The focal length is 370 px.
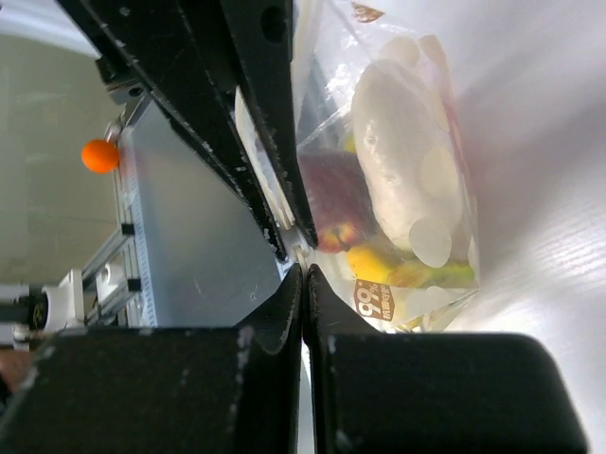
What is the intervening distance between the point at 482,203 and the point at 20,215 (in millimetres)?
1154

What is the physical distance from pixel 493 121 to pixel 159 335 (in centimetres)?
31.4

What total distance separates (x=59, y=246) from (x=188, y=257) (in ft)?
2.43

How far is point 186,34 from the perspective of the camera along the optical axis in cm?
10.7

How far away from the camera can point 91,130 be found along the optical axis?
36.03 inches

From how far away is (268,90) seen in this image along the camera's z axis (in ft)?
0.40

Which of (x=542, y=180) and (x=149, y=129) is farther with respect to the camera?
(x=149, y=129)

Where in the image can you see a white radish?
(398, 142)

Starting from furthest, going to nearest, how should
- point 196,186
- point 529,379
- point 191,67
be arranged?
point 196,186 > point 191,67 > point 529,379

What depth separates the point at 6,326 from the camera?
64.4 centimetres

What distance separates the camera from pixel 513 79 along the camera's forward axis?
0.917 feet

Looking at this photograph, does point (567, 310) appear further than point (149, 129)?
No

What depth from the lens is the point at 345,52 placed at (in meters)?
0.38

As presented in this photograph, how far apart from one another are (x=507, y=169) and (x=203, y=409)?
30.2 cm

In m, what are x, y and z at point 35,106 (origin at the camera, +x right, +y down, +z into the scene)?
(-0.641, -0.290, 0.863)

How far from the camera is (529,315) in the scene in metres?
0.26

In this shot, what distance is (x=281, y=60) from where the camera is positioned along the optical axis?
0.383 ft

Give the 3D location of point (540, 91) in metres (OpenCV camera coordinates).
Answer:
(0.170, -0.101, 0.267)
